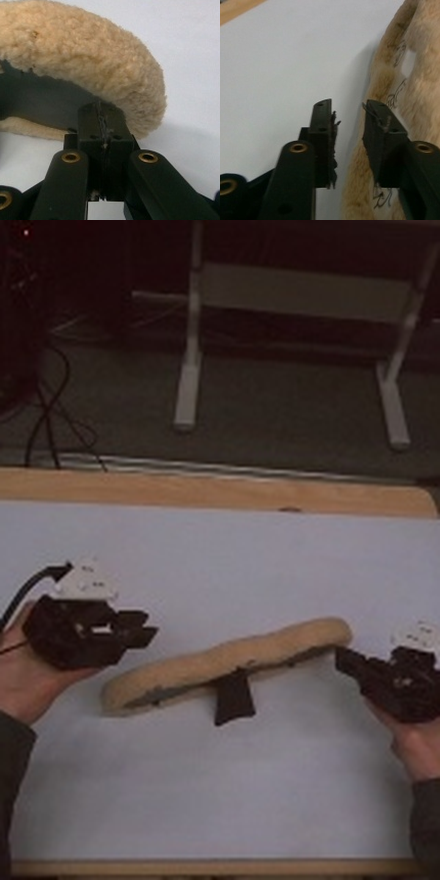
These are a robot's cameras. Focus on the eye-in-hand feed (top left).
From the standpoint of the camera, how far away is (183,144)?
0.19 metres

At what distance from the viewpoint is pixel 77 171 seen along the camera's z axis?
6.6cm

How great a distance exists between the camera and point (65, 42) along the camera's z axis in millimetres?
84

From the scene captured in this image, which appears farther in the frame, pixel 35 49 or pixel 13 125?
pixel 13 125

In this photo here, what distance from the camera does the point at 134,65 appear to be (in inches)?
3.81

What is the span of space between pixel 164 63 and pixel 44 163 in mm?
161

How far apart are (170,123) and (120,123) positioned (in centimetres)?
12.1

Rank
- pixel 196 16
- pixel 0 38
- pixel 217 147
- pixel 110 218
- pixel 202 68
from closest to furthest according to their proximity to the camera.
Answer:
pixel 0 38
pixel 110 218
pixel 217 147
pixel 202 68
pixel 196 16

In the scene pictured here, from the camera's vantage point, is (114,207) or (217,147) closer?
(114,207)

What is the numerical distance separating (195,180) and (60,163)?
0.13 metres

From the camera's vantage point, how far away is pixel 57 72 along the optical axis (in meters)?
0.09

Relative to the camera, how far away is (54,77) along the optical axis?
9.6cm

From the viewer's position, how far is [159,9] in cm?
31.8

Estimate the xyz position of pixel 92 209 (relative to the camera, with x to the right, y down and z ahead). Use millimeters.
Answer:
(-13, 70, 155)

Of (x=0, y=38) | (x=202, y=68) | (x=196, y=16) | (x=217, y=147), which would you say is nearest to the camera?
(x=0, y=38)

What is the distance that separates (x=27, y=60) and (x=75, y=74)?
0.02 m

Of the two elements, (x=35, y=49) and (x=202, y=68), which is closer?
(x=35, y=49)

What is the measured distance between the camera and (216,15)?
29.4cm

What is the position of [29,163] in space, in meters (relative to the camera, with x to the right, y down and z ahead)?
(-0.070, 0.046, 0.183)

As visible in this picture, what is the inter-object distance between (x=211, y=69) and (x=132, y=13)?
141 millimetres

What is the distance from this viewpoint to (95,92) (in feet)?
0.31

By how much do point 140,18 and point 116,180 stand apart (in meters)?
0.27

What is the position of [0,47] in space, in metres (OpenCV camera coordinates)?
(-0.043, -0.025, 0.083)
